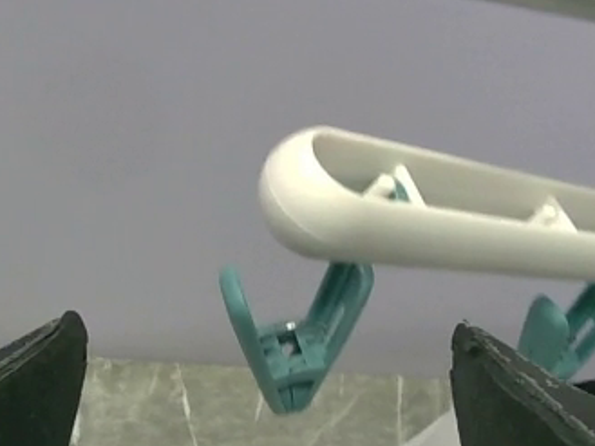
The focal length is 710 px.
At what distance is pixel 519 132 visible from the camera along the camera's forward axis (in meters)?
0.55

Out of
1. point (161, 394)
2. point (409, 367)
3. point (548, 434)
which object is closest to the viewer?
point (548, 434)

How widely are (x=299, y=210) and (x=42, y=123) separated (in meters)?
0.40

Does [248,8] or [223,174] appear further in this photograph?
[223,174]

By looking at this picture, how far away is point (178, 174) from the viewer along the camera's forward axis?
20.86 inches

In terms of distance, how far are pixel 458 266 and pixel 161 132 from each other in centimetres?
37.9

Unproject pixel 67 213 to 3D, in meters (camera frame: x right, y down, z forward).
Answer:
(-0.175, -0.007, 0.540)

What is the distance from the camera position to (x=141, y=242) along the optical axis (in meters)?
0.57

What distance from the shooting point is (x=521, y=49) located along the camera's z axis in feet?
1.63

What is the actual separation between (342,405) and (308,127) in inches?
12.45

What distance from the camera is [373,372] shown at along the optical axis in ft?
2.45

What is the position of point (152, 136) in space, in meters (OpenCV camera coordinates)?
(-0.102, -0.061, 0.504)

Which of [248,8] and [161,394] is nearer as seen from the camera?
[248,8]

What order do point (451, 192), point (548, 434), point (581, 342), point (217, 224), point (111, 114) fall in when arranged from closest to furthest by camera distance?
point (548, 434) < point (451, 192) < point (581, 342) < point (111, 114) < point (217, 224)

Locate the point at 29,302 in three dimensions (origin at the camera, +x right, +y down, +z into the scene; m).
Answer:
(-0.227, 0.068, 0.596)

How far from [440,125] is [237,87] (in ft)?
0.51

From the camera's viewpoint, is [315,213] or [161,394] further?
[161,394]

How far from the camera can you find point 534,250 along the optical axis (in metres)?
0.17

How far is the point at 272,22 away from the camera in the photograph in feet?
1.49

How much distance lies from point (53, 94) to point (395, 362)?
17.54 inches

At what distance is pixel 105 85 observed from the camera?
47.0cm

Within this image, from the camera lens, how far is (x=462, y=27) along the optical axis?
18.75 inches

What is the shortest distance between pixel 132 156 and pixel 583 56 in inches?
12.96
